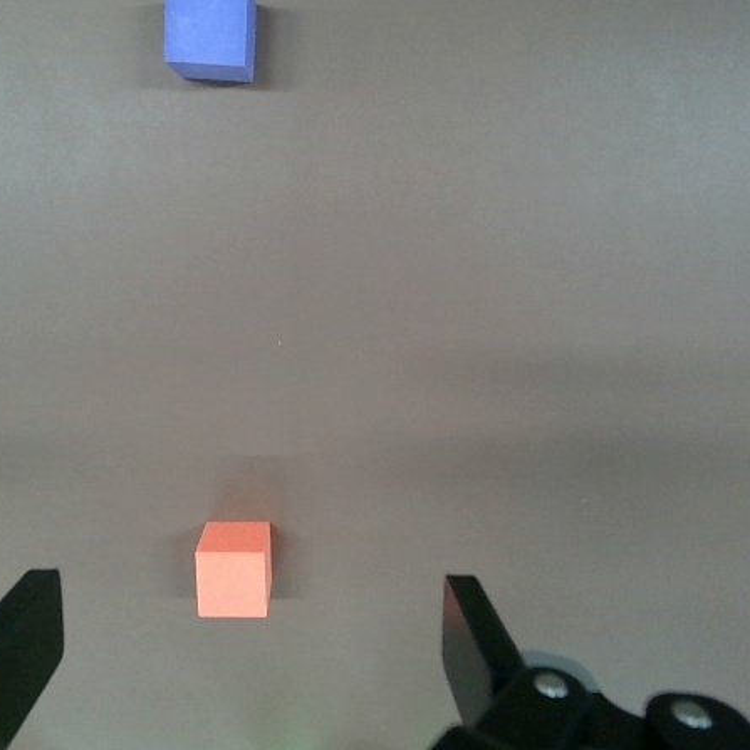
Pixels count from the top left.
Operator: Project the fingertip-to-blue block near (208, 27) vector onto the approach axis: how long is it? A rough figure will do.
Robot: 34 cm
Operator: How far is it, along the gripper's heading, from the fingertips to the orange block near (235, 547)? A rough figure will do.
Robot: 39 cm
Operator: Report the horizontal and vertical correction that brings the gripper in line with the blue block near (208, 27). A rough figure will do.
Robot: 5 cm to the left / 26 cm up
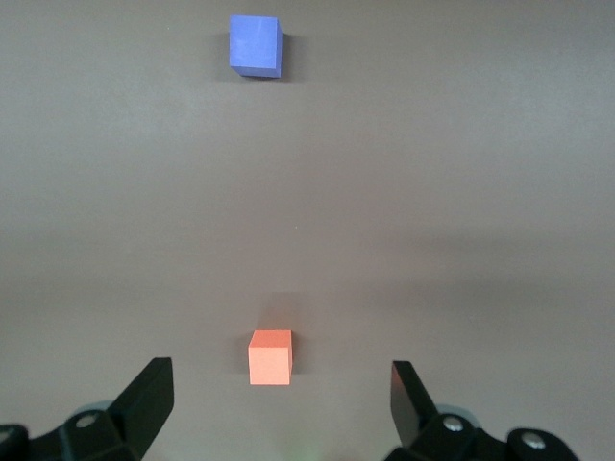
Operator: Project the fingertip-to-blue block near (255, 36) vector onto the approach axis: how long is it? A rough figure will do.
Robot: 33 cm
Operator: How far is it, along the gripper's heading, from the fingertips to the orange block near (270, 350)? A rough figure will do.
Robot: 38 cm
Operator: Report the horizontal and vertical correction that brings the gripper in line with the blue block near (255, 36). A rough figure will do.
Robot: 5 cm to the left / 27 cm up
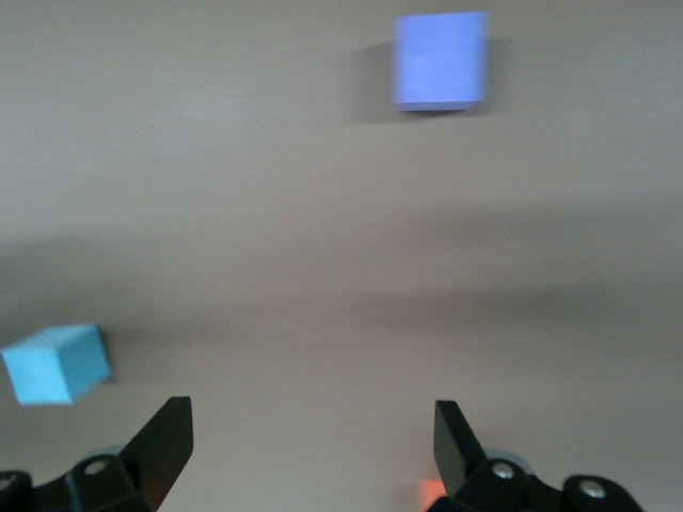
Operator: Project the fingertip-to-blue block near (56, 365) vector onto the approach axis: how long is it? A rough figure will do.
Robot: 24 cm
Operator: How far is it, along the gripper's heading, from the fingertips to the orange block near (428, 491)? A rough figure will do.
Robot: 26 cm
Operator: Report the horizontal and vertical correction that brings the gripper in line with the orange block near (428, 491). A rough figure will do.
Robot: 11 cm to the right / 23 cm down
